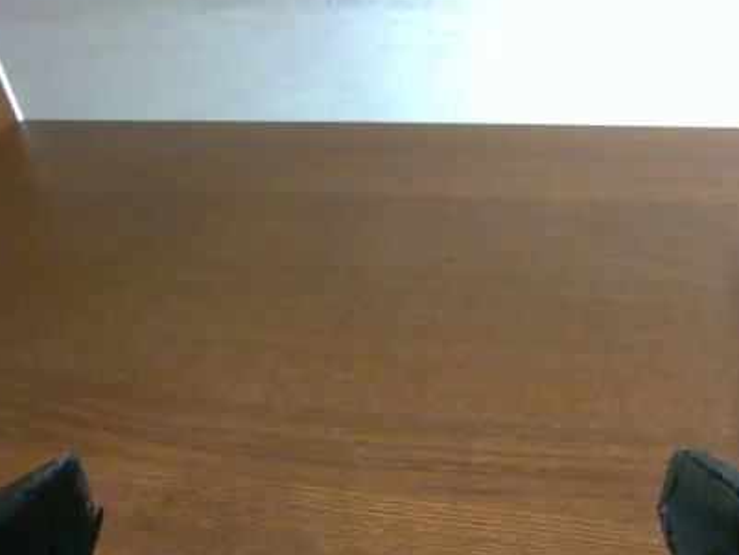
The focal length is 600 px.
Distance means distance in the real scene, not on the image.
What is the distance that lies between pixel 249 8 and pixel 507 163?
0.976 feet

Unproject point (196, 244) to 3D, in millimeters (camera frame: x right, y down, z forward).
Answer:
(-133, -26, 465)

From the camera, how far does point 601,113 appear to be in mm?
577

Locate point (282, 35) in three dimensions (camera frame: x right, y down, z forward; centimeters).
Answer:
(-8.7, -24.2, 60.0)

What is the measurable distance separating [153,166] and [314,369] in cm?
33.8

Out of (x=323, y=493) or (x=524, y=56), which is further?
(x=524, y=56)

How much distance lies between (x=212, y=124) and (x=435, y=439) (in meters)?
0.486

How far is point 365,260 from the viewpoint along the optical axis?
0.428 meters

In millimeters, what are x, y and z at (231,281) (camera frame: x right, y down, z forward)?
(-96, 3, 421)

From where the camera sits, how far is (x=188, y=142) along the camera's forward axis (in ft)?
2.047

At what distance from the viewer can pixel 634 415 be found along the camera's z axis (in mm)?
299

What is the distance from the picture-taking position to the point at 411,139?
0.590 m

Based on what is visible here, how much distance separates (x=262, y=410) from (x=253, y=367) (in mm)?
34

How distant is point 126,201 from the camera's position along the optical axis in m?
0.531

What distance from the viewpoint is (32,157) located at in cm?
62.8

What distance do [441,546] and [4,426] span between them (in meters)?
0.244

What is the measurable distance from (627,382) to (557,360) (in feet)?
0.126

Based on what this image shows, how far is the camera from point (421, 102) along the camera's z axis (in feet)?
2.000

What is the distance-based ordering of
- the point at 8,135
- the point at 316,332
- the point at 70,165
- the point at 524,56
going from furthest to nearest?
1. the point at 8,135
2. the point at 70,165
3. the point at 524,56
4. the point at 316,332

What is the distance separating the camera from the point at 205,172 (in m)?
0.564

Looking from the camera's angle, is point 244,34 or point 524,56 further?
point 244,34

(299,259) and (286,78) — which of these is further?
(286,78)

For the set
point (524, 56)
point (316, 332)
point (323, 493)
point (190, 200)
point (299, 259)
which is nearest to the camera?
point (323, 493)
